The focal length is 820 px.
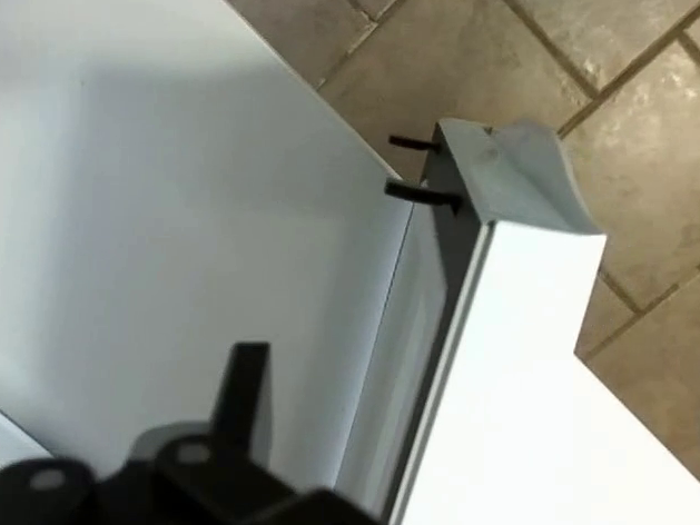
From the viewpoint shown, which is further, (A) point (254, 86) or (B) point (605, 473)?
(B) point (605, 473)

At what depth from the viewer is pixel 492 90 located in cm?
125.2

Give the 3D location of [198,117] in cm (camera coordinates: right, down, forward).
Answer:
(-10.0, -9.5, 53.6)

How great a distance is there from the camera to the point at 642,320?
4.428ft

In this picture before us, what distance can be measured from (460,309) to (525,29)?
3.472ft

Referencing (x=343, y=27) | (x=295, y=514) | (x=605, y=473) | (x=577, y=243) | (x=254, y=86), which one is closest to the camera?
(x=295, y=514)

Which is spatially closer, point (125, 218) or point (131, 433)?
point (125, 218)

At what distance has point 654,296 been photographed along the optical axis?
1337mm

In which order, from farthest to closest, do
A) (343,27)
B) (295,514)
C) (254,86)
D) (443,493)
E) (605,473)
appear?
(343,27)
(605,473)
(254,86)
(443,493)
(295,514)

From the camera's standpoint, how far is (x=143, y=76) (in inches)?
20.89

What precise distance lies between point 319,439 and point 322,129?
0.747 ft

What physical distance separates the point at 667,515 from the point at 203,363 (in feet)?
1.18

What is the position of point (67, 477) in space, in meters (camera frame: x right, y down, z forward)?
(-0.037, 0.028, 0.106)

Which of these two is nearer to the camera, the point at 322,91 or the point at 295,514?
the point at 295,514

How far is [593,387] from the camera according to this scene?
577mm

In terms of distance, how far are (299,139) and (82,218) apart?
160 millimetres

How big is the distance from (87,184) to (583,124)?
35.48 inches

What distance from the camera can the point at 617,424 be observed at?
584 millimetres

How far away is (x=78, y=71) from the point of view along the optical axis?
1.743ft

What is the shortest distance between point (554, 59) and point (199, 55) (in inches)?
32.75

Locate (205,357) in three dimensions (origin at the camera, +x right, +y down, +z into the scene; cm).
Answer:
(-10.5, 6.9, 58.5)

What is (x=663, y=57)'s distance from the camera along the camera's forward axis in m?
1.23

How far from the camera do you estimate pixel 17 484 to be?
0.10m
